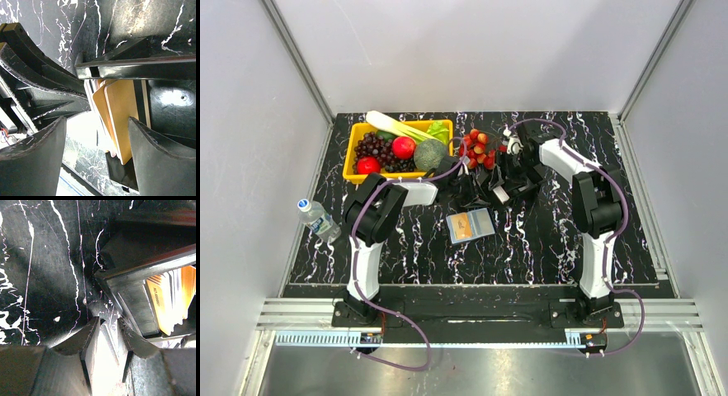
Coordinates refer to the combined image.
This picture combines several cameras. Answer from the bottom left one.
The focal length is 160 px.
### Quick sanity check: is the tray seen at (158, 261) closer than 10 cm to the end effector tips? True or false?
True.

